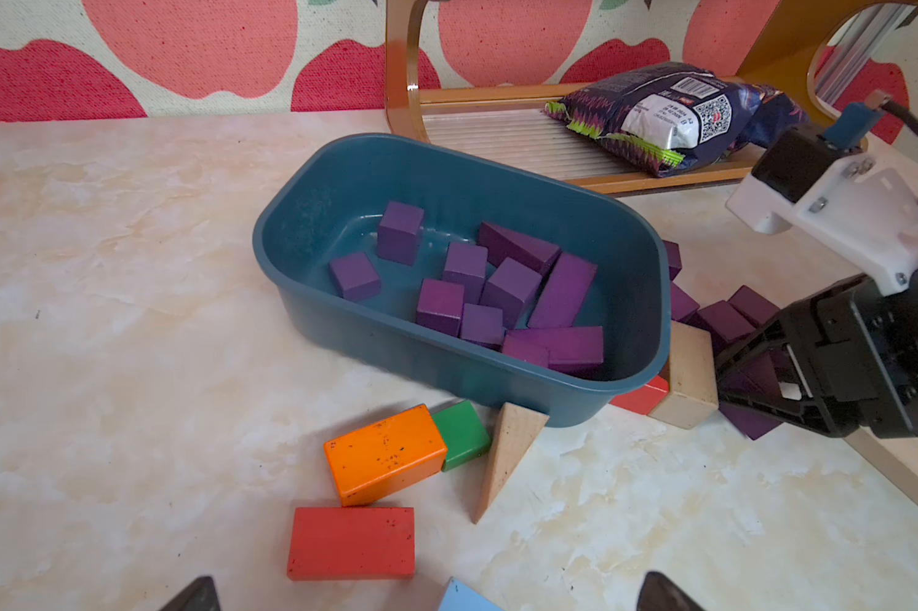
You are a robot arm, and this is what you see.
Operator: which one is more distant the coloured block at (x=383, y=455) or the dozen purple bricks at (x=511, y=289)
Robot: the dozen purple bricks
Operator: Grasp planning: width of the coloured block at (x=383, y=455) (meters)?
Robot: 0.035m
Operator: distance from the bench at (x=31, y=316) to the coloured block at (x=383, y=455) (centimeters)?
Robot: 25.4cm
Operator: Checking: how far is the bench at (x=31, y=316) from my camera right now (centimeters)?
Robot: 27.1cm
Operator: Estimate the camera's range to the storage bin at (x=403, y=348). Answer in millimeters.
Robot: 234mm
